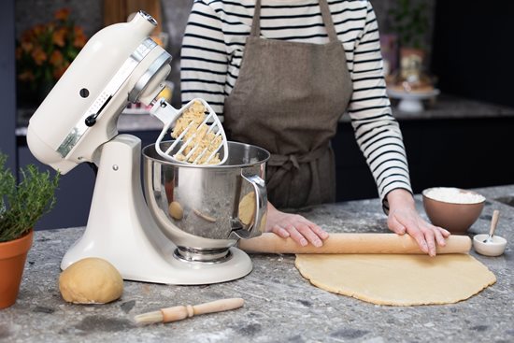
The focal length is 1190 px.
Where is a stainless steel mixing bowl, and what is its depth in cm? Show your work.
Pixel: (207, 200)
Opposite edges: (147, 203), (266, 197)
Span in the image = √((266 − 147)² + (203 − 197)²) = 119 px
True span ≈ 20.0 cm
Distance from the camera = focal length × true span / span in the image = 1190 × 20.0 / 119 = 200.0 cm
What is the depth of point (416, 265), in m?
2.169
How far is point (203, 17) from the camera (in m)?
2.396
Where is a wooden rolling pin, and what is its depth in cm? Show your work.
Pixel: (353, 245)
Opposite edges: (239, 245), (469, 245)
Span in the image = 469 − 239 = 230 px
True span ≈ 42.1 cm
Distance from the camera = focal length × true span / span in the image = 1190 × 42.1 / 230 = 217.8 cm
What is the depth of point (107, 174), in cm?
204.7
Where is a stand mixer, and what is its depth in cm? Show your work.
Pixel: (165, 181)
Opposite edges: (74, 62), (218, 280)
Span in the image = √((218 − 74)² + (280 − 62)²) = 261 px
True span ≈ 44.0 cm
Distance from the camera = focal length × true span / span in the image = 1190 × 44.0 / 261 = 200.6 cm
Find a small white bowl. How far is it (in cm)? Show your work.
Pixel: (490, 246)
Opposite edges: (473, 243), (506, 246)
Span in the image = √((506 − 473)² + (246 − 243)²) = 33 px
True span ≈ 6.2 cm
Distance from the camera = focal length × true span / span in the image = 1190 × 6.2 / 33 = 223.6 cm
